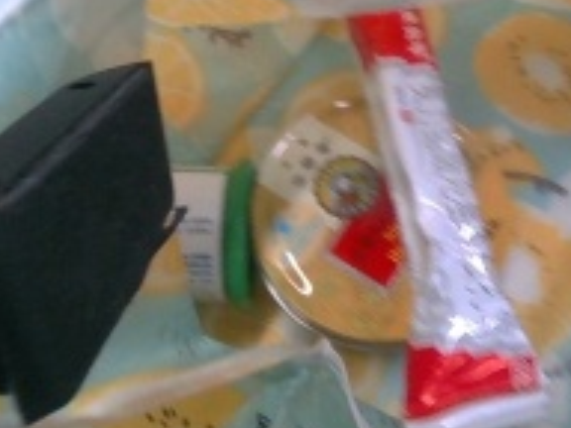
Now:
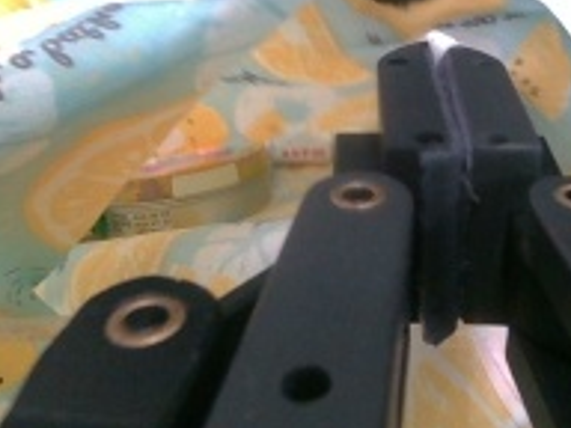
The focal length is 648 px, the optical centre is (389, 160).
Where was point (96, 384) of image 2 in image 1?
on the gripper
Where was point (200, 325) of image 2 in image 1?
on the gripper
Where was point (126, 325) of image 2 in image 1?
on the gripper
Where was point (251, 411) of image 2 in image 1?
on the gripper
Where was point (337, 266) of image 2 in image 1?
on the gripper
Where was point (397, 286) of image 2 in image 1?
on the gripper
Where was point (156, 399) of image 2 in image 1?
on the gripper
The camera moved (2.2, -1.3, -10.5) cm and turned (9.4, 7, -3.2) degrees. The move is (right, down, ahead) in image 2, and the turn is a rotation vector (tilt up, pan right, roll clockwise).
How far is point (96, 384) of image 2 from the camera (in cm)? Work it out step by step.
Match in image 1: it moves with the camera, so can't triangulate
Depth ≈ 5.6 cm
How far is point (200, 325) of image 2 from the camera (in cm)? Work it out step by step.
Match in image 1: it moves with the camera, so can't triangulate
Depth ≈ 6.4 cm
